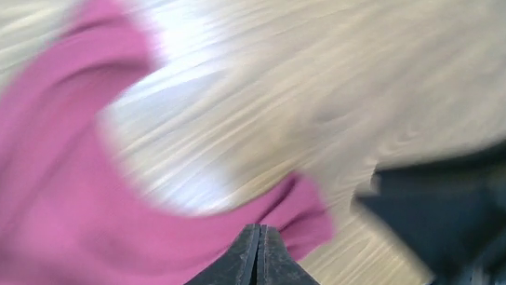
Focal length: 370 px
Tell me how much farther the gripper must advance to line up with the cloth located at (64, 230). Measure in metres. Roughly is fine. 0.04
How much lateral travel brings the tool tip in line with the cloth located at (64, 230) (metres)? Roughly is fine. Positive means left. 0.13
